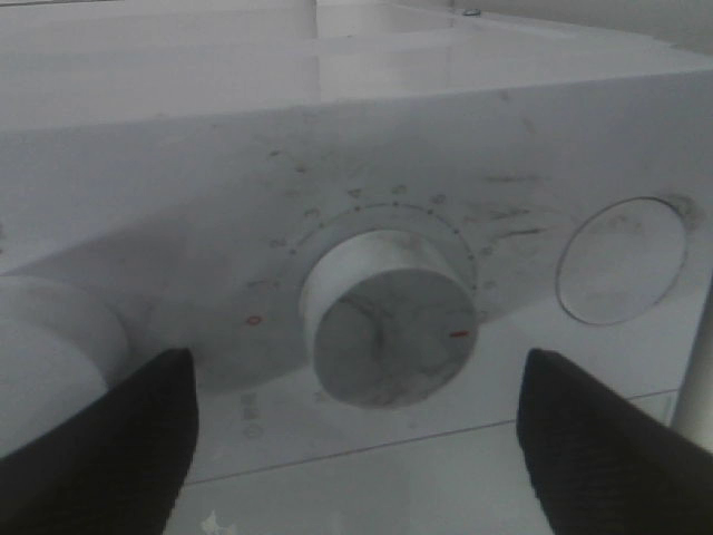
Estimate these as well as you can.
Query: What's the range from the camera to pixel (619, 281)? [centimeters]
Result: about 14.3 centimeters
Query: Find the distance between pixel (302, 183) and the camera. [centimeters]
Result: about 11.4 centimeters
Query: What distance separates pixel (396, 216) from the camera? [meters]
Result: about 0.122 meters
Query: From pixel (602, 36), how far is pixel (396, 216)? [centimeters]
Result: about 10.1 centimeters
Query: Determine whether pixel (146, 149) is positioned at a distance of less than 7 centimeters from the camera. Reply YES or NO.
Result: NO
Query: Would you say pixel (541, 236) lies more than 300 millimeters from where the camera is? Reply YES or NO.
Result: NO
